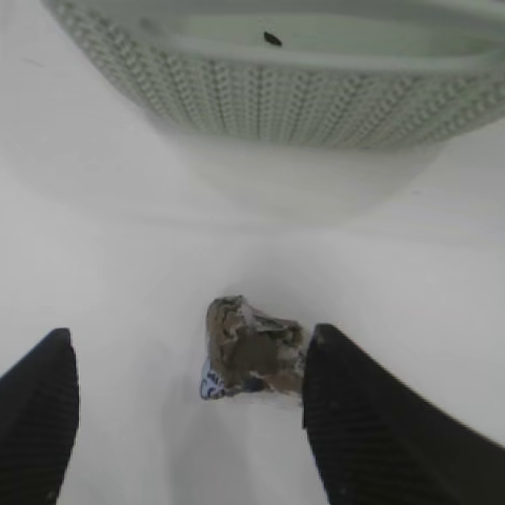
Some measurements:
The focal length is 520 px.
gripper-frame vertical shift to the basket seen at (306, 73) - Up 5.8 cm.
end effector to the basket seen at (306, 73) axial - 1.6 cm.
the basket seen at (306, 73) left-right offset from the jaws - Right 2.6 cm.
